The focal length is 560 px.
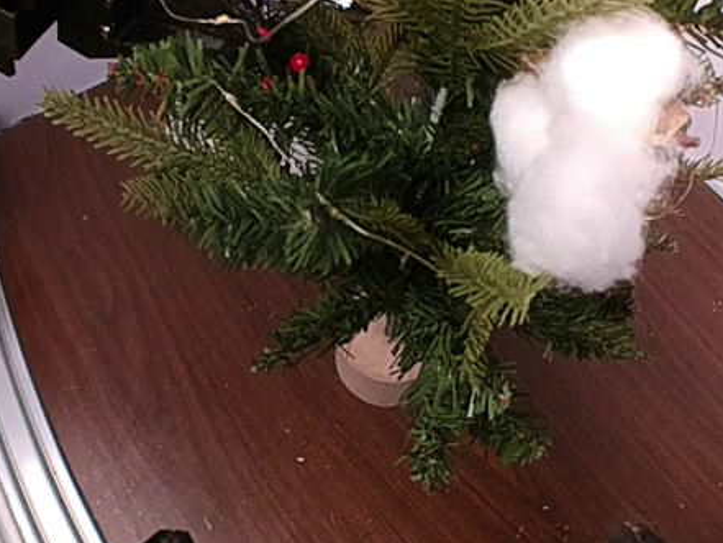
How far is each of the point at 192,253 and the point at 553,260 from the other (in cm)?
41.3

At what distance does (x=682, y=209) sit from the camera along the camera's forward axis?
0.541 metres

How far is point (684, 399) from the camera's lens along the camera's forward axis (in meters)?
0.415

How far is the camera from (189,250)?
47.5 centimetres

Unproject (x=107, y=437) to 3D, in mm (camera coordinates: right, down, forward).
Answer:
(-192, 124, 377)

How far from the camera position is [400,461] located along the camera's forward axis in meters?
0.383

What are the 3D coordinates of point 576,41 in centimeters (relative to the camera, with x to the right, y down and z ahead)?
(4.5, -4.9, 10.5)

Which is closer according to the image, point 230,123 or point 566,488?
point 230,123

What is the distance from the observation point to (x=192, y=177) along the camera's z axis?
19.3cm

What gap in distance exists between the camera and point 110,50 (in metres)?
0.192

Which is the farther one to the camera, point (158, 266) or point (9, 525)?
point (158, 266)

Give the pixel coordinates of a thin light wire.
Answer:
[266,130]

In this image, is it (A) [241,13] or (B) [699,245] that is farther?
(B) [699,245]

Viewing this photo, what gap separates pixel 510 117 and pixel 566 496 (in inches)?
13.06

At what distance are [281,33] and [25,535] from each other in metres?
0.381

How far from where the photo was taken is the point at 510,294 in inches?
4.55

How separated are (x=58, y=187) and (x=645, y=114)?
0.555 m

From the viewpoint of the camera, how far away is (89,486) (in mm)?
356
